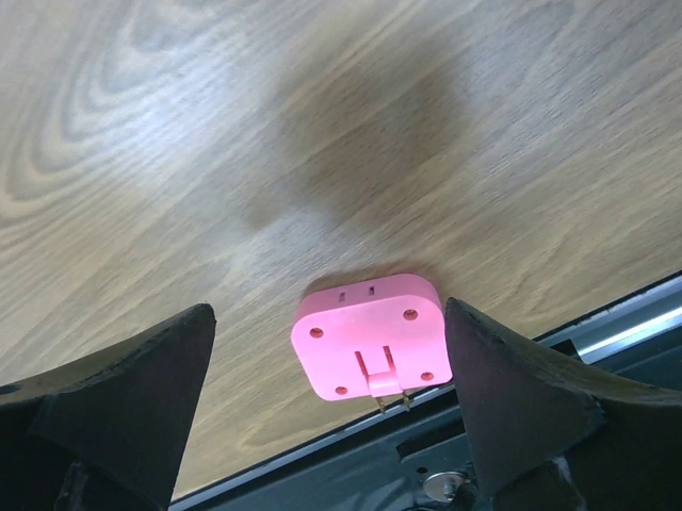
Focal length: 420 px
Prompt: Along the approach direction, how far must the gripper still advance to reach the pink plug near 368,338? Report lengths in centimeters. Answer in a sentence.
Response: Ignoring sideways offset, the pink plug near 368,338 is ahead of the fingertips along the gripper's axis by 0.7 centimeters.

